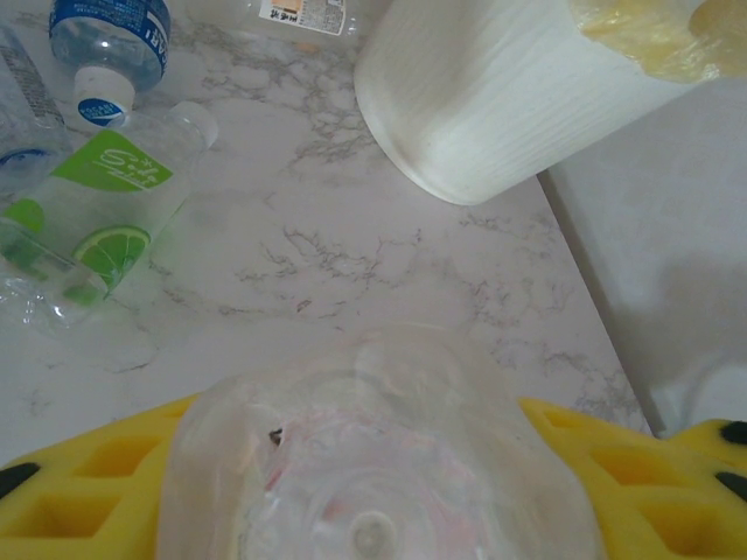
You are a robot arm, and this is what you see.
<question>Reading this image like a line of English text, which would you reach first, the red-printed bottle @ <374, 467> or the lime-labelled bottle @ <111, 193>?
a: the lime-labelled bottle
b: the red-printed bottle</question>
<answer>a</answer>
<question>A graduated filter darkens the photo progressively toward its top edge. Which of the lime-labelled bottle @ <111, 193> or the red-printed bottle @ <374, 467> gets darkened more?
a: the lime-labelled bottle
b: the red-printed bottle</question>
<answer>a</answer>
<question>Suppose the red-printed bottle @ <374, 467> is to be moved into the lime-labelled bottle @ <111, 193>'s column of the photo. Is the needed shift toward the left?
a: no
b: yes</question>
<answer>b</answer>
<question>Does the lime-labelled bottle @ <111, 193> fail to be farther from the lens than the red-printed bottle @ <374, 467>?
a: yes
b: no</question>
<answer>b</answer>
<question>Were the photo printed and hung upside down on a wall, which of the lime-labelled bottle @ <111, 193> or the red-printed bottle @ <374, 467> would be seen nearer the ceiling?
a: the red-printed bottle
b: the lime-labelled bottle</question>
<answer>a</answer>
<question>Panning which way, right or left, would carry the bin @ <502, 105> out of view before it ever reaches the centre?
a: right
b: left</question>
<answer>b</answer>
